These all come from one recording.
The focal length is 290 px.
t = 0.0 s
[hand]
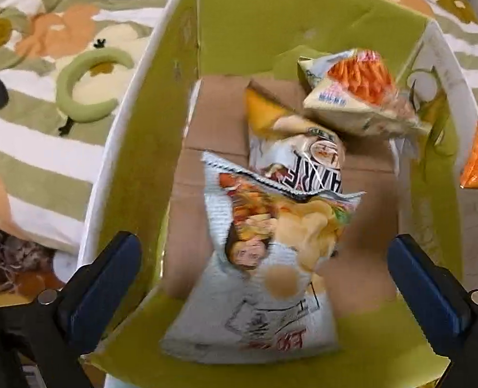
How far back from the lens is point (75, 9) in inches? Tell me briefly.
Around 21.8 in.
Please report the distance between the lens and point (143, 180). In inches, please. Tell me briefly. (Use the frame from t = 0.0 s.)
I'd say 6.9 in.
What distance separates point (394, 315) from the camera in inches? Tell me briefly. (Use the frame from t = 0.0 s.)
The depth is 8.1 in.
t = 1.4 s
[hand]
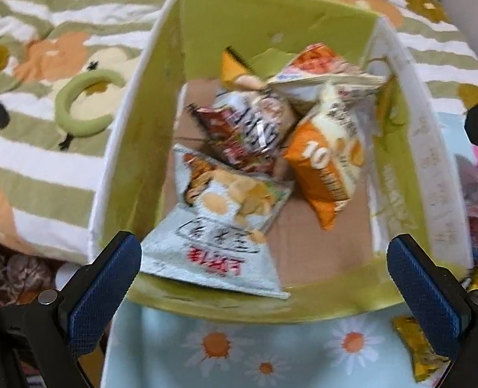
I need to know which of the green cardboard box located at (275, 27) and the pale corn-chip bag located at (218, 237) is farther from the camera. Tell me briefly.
The green cardboard box, I'd say.
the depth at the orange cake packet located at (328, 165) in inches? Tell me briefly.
8.9 in, roughly.
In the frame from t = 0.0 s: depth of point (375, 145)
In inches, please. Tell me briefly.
Estimated at 10.6 in.
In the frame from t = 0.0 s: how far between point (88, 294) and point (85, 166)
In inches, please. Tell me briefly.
I'd say 17.4 in.
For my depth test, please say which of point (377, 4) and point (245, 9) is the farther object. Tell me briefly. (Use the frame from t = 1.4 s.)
That's point (377, 4).
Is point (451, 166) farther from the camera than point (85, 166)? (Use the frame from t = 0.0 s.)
No.
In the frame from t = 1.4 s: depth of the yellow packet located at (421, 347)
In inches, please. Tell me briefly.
I'd say 8.4 in.
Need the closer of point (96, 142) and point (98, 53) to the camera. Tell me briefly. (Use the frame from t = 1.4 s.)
It looks like point (96, 142) is nearer.
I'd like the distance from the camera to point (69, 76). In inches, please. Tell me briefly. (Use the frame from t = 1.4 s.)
Point (69, 76) sits about 22.3 in away.
